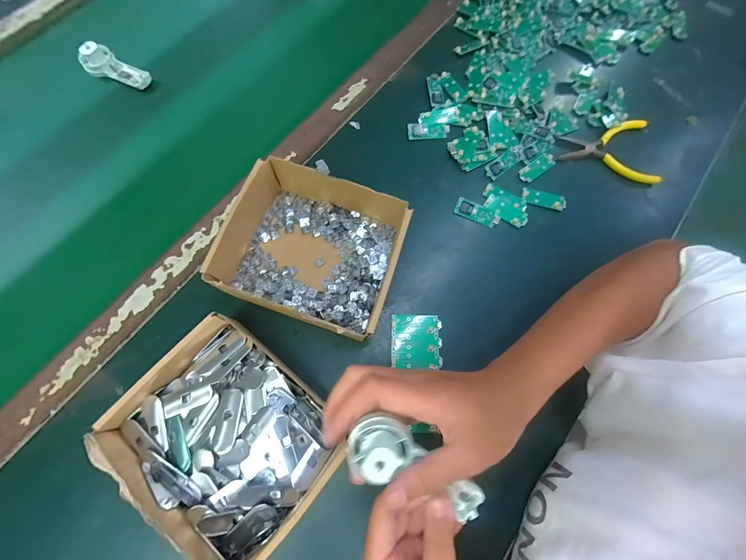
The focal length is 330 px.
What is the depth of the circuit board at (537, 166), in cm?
41.1
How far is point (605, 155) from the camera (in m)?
0.405
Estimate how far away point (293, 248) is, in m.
0.318
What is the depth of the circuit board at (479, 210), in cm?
38.8
